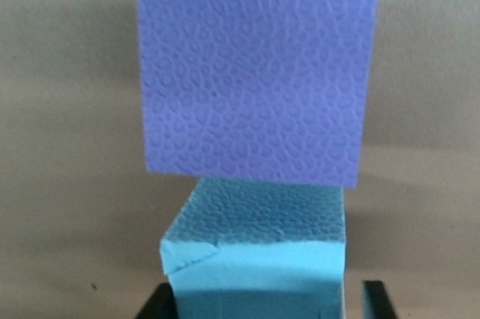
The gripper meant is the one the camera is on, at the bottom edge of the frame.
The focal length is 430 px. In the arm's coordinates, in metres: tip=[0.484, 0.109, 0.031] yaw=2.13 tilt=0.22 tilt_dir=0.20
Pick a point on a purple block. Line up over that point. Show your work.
Purple block: at (257, 39)
Where the gripper would land: (272, 303)
Error right in the image: about 0.003 m
Error up in the image: about 0.099 m
Image right, in the arm's axes = (cos(yaw), sin(yaw)) = (cos(2.13), sin(2.13)) = (-0.531, 0.848)
Image up, in the arm's axes = (-sin(yaw), cos(yaw)) = (-0.848, -0.531)
Move = error right * image right + error up * image up = 0.003 * (-0.531, 0.848) + 0.099 * (-0.848, -0.531) = (-0.086, -0.050) m
New position = tip + move = (0.484, 0.109) + (-0.086, -0.050) = (0.398, 0.059) m
Length of the move = sqrt((-0.086)^2 + (-0.050)^2) = 0.099 m
Lined up to begin with (within 0.02 m)? 0.099 >= 0.02, so no
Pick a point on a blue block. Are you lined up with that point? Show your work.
Blue block: at (255, 250)
Where the gripper would land: (272, 303)
Error right in the image: about 0.000 m
Error up in the image: about 0.039 m
Image right, in the arm's axes = (cos(yaw), sin(yaw)) = (cos(2.13), sin(2.13)) = (-0.531, 0.848)
Image up, in the arm's axes = (-sin(yaw), cos(yaw)) = (-0.848, -0.531)
Move = error right * image right + error up * image up = 0.000 * (-0.531, 0.848) + 0.039 * (-0.848, -0.531) = (-0.033, -0.021) m
New position = tip + move = (0.484, 0.109) + (-0.033, -0.021) = (0.451, 0.088) m
Length of the move = sqrt((-0.033)^2 + (-0.021)^2) = 0.039 m
Lined up (within 0.02 m)? 0.039 >= 0.02, so no
